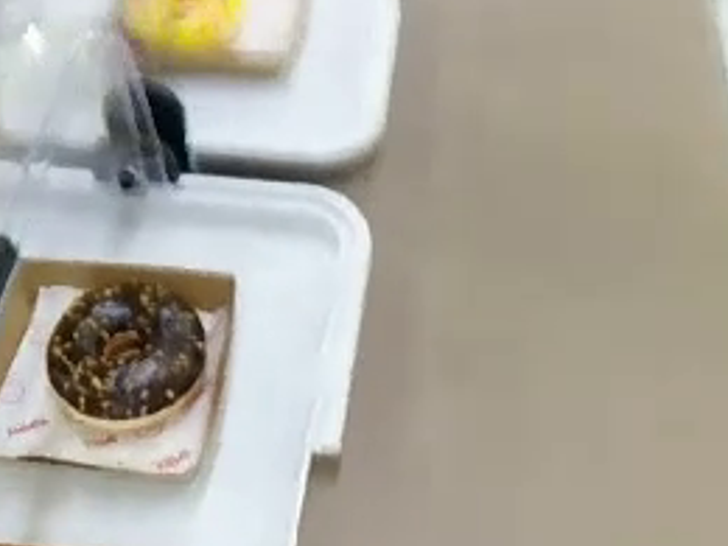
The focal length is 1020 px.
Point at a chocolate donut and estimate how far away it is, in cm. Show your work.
Pixel: (127, 351)
Edge pixels: (49, 350), (205, 350)
Span in the image = 205 - 49 = 156 px
True span ~ 9.0 cm
Distance from the camera = focal length * true span / span in the image = 1020 * 9.0 / 156 = 58.8 cm
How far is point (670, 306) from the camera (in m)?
0.60
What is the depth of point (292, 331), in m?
0.60
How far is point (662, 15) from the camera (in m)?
0.75
